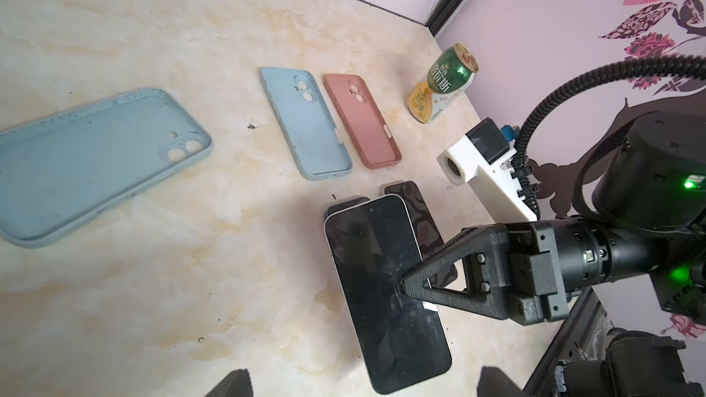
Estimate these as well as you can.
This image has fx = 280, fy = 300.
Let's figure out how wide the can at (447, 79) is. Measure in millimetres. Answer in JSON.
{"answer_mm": 60}

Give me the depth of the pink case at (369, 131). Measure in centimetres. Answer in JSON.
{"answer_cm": 41.7}

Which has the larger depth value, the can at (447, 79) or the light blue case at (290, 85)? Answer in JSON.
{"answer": "can"}

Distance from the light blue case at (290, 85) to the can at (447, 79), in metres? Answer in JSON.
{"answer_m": 0.245}

